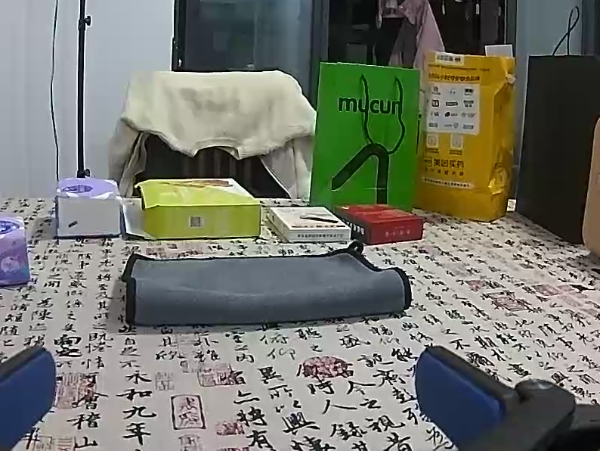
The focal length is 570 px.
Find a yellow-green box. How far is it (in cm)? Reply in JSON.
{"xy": [179, 208], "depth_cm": 80.3}
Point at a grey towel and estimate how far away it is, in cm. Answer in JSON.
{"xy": [338, 283], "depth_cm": 57.5}
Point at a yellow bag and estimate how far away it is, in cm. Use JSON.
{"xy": [465, 167], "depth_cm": 97.2}
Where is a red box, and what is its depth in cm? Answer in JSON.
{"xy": [381, 225], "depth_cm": 81.9}
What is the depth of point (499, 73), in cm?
91.5
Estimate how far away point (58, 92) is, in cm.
200.9
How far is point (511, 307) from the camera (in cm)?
58.6
